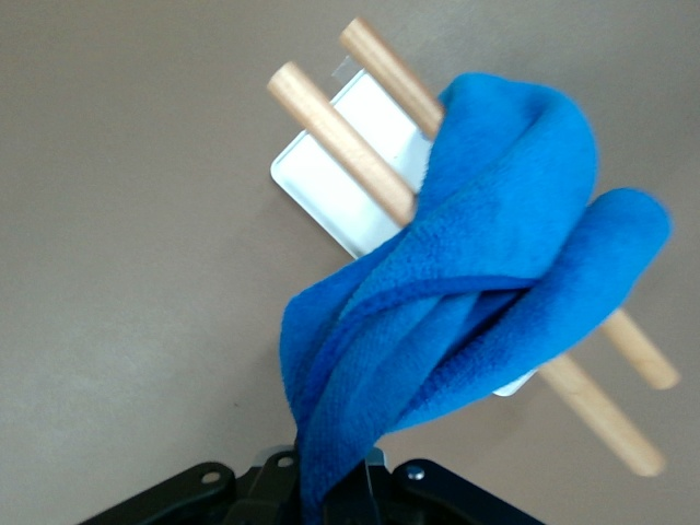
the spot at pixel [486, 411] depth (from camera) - 320 mm
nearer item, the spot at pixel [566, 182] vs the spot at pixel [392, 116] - the spot at pixel [566, 182]
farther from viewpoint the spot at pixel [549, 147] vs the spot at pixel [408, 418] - the spot at pixel [549, 147]
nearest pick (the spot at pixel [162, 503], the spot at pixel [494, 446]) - the spot at pixel [162, 503]
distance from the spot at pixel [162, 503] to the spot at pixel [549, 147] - 173 mm
